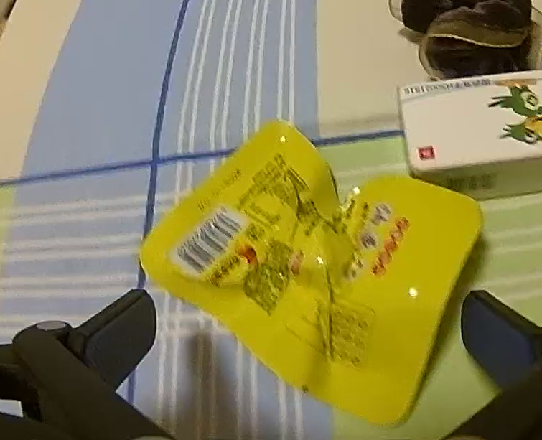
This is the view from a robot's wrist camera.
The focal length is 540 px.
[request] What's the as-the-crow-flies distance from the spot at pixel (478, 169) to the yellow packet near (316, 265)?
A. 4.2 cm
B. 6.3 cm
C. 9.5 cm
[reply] B
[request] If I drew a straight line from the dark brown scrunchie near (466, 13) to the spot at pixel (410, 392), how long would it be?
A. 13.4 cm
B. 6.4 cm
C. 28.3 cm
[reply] A
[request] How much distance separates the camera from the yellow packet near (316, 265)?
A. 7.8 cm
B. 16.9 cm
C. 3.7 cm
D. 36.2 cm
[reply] B
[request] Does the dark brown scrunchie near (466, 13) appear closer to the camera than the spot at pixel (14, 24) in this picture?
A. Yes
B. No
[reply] A
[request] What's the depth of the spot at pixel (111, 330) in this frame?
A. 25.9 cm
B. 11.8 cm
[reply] B
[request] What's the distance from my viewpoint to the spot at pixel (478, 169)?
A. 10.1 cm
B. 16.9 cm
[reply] B
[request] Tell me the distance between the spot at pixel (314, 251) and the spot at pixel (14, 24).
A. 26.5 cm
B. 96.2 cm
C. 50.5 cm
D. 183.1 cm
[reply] A
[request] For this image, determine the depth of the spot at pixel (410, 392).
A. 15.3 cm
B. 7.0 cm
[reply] A
